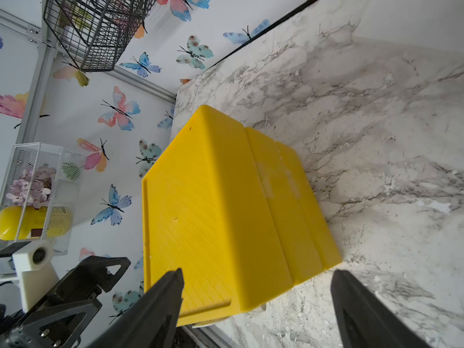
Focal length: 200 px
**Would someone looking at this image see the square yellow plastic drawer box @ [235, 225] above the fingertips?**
yes

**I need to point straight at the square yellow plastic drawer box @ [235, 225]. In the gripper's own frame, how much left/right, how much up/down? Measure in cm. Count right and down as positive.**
(-1.6, 3.2)

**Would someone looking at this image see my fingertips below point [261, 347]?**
no

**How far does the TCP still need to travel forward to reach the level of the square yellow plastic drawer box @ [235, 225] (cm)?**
7.7

